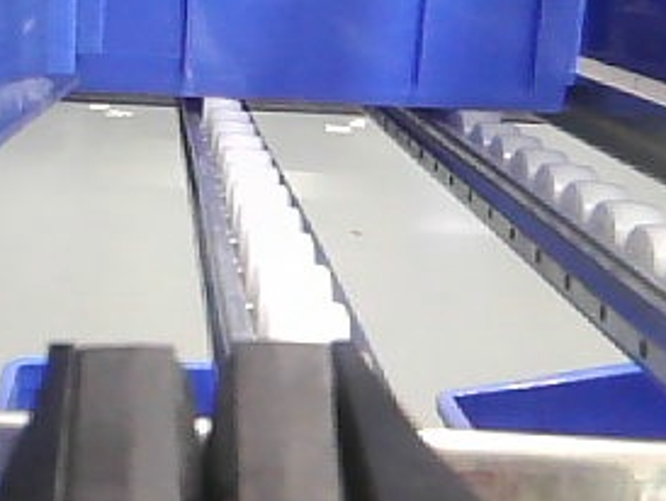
Prompt: Can you tell me whether the spot at x=246, y=324 or the spot at x=382, y=88 is closer to the camera?
(1) the spot at x=382, y=88
(2) the spot at x=246, y=324
Response: 2

Prompt: Which of the spot at x=329, y=66 and the spot at x=552, y=266 is the camera farther from?
(1) the spot at x=552, y=266
(2) the spot at x=329, y=66
Response: 2

Prompt: Depth estimate for the spot at x=504, y=473, please.
(1) 23.2 centimeters
(2) 14.6 centimeters
Response: 1

Prompt: Need depth of the spot at x=108, y=375 from the camera.
(1) 32.8 centimeters
(2) 18.2 centimeters
(3) 58.8 centimeters
(4) 10.1 centimeters
Response: 4

Prompt: Give me the depth of the spot at x=625, y=497.
(1) 14.1 centimeters
(2) 23.4 centimeters
Response: 2

